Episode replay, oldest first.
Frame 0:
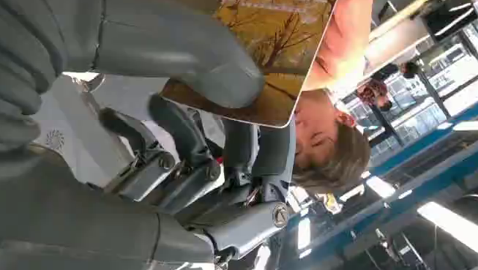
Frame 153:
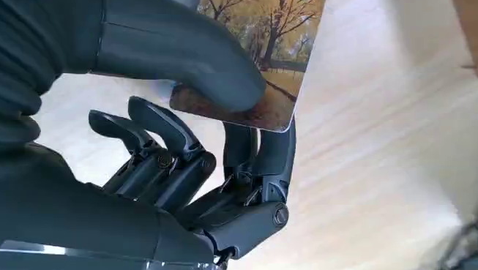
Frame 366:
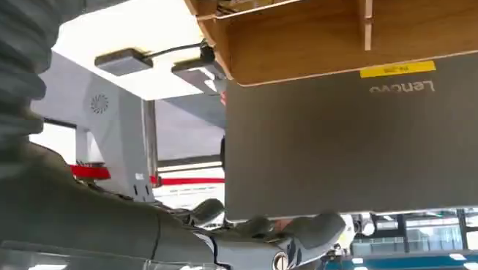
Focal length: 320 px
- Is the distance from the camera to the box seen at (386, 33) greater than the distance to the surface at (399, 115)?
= No.
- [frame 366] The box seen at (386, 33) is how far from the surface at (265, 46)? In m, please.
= 0.08
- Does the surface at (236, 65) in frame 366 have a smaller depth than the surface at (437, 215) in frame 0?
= Yes.
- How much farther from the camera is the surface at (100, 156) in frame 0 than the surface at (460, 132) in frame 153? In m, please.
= 1.21
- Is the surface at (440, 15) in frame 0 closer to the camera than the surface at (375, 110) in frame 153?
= No.
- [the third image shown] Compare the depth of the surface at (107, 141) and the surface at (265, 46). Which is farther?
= surface at (107, 141)
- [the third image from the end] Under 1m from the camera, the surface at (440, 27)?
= No.
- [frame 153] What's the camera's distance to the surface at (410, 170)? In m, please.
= 0.24
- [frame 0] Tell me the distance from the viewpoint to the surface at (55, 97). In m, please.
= 1.48
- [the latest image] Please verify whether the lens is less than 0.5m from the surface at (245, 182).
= Yes.
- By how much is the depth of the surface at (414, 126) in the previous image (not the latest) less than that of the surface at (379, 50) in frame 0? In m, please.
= 2.62
